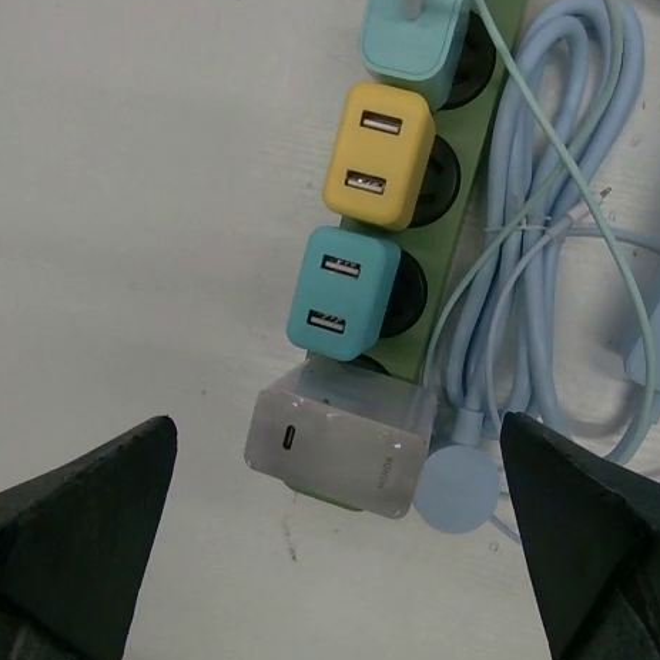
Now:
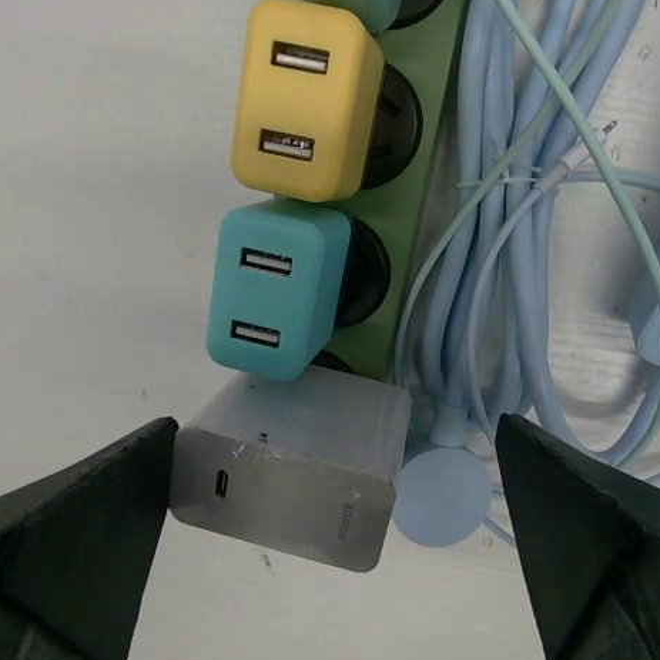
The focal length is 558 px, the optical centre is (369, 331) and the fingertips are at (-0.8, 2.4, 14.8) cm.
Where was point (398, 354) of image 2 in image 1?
[428, 361]
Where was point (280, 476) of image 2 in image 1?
[337, 431]
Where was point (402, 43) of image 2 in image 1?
[449, 120]
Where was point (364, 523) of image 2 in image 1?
[399, 476]
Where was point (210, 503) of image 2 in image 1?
[277, 454]
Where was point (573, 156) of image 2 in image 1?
[577, 210]
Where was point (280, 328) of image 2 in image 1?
[345, 318]
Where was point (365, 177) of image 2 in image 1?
[414, 216]
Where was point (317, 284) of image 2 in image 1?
[377, 286]
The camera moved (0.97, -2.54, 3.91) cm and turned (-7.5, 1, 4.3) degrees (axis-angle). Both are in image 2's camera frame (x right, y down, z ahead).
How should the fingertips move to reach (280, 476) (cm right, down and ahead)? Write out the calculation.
Same point in image 1: (337, 431)
Lens distortion: small
Corrected for the turn = (337, 431) rotated by (7.5, -1, -4.3) degrees = (333, 359)
Shift in y = 359 - 476 = -117 px
Pixels from centre = 359 - 331 = 28 px
Depth = (focal length * move down - pixels from centre * move ahead) / shift = (558 * (-2.54) - 28 * 3.91) / (-117) = (-1417.32 - 109.48) / (-117) = -1526.8 / (-117) = 13.0 cm
Right of the camera = (x - centre x) * depth / focal length = (280 - 369) * 13.0 / 558 = -2.1 cm
Down from the camera = (y - centre y) * depth / focal length = (476 - 331) * 13.0 / 558 = 3.4 cm
From the fingertips = (right, down, depth) - fingertips = (-2.1, 3.4, 13.0) - (-0.8, 2.4, 14.8) = (-1.3, 1.0, -1.8) cm
Would the fingertips close on that exact spot? yes
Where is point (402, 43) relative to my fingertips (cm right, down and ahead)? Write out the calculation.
Same point in image 1: (449, 120)
Lens distortion: small
Corrected for the turn = (449, 120) rotated by (7.5, -1, -4.3) degrees = (424, 27)
Shift in x = 424 - 402 = 22 px
Pixels from centre = 424 - 369 = 55 px
Depth = (focal length * move right - pixels from centre * move ahead) / shift = (558 * 0.97 - 55 * 3.91) / 22 = (541.26 - 215.05) / 22 = 326.21 / 22 = 14.8 cm
Right of the camera = (x - centre x) * depth / focal length = (402 - 369) * 14.8 / 558 = 0.9 cm
Down from the camera = (y - centre y) * depth / focal length = (43 - 331) * 14.8 / 558 = -7.6 cm
From the fingertips = (right, down, depth) - fingertips = (0.9, -7.6, 14.8) - (-0.8, 2.4, 14.8) = (1.7, -10.0, 0.0) cm
Would the fingertips close on that exact spot? no
